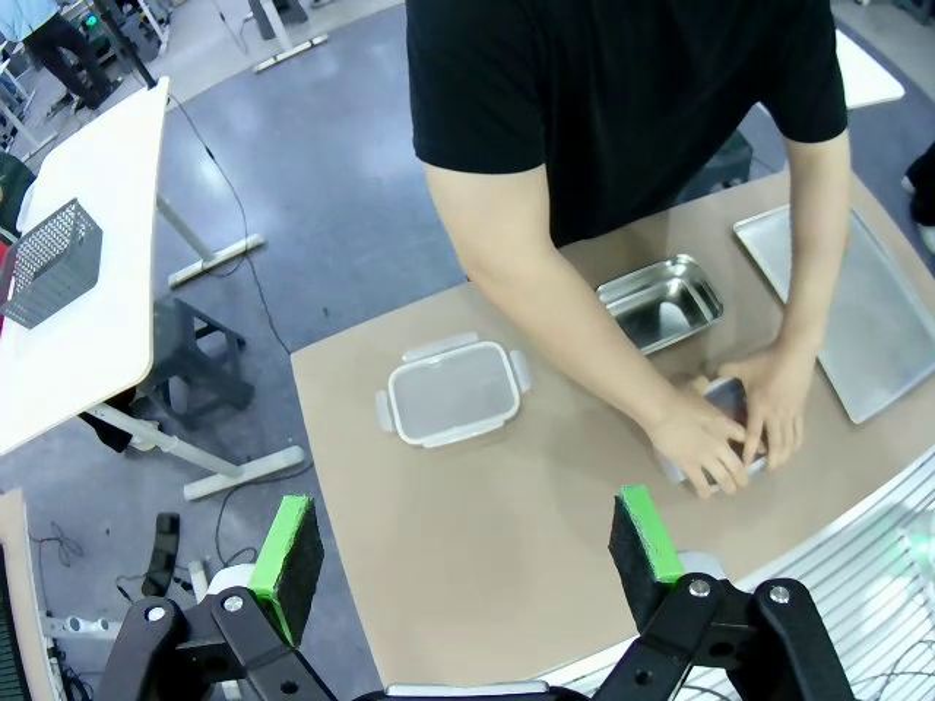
**Question:** how long is the clip lid located at [450, 393] actually, not in the image
Answer in a sentence.
**Answer:** Physically, the clip lid located at [450, 393] is about 23.5 cm in length.

**Question:** The clip lid located at [450, 393] — depth? Answer in a sentence.
**Answer:** Along the camera's viewing axis, the clip lid located at [450, 393] is 79.6 cm out.

**Question:** Tell me the distance from the camera to the open steel container located at [659, 304]. Answer in a sentence.
**Answer:** Seen from the camera, the open steel container located at [659, 304] lies at a depth of 81.4 cm.

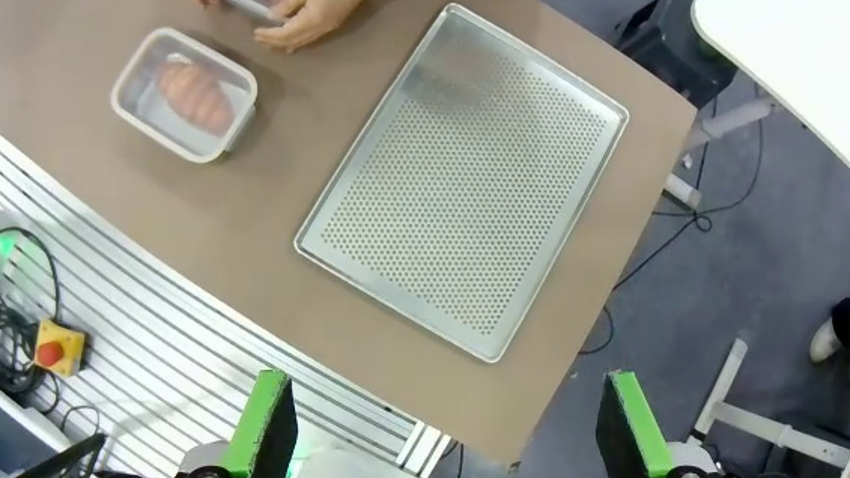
**Question:** The perforated metal tray located at [467, 176] — depth? Answer in a sentence.
**Answer:** Along the camera's viewing axis, the perforated metal tray located at [467, 176] is 71.9 cm out.

